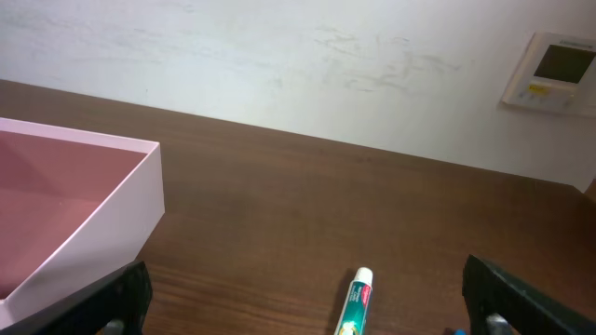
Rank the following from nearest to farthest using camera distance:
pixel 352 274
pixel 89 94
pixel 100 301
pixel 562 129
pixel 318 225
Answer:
pixel 100 301, pixel 352 274, pixel 318 225, pixel 562 129, pixel 89 94

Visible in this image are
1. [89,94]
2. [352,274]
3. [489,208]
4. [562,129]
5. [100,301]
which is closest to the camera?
[100,301]

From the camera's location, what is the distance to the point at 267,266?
0.316 meters

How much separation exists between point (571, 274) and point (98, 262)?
1.745 ft

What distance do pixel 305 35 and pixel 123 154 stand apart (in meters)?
0.378

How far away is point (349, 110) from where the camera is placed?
0.604 metres

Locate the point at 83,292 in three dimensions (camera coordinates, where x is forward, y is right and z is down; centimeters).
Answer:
(6.9, -4.9, 2.9)

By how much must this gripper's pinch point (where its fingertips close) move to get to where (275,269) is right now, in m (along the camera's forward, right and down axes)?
(0.219, -0.021, 0.072)

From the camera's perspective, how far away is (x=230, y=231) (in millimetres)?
352

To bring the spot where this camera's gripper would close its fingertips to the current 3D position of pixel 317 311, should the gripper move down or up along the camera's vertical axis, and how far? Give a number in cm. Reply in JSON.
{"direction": "down", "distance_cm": 9.9}

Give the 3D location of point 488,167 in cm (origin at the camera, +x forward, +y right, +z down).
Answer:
(63.3, 40.7, 0.1)

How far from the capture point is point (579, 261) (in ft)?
1.348

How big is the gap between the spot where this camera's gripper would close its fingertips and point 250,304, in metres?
0.205

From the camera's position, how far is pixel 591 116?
56.2cm

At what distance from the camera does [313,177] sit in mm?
492

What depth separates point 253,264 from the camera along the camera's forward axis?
1.034 feet

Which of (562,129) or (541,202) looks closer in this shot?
(541,202)

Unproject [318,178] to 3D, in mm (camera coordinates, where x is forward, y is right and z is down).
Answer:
(492, 38, 19)

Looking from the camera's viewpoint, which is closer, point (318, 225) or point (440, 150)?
point (318, 225)

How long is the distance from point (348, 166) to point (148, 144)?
0.340 m

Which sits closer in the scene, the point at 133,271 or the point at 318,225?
the point at 133,271

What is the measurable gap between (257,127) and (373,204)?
295 mm

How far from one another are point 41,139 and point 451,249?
49.1 centimetres

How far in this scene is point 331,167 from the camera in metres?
0.531

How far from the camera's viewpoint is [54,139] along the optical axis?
1.019ft

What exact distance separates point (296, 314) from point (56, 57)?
0.683 metres

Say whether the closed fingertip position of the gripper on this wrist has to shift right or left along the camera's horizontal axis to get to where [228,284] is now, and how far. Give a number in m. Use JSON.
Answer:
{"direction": "left", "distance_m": 0.064}
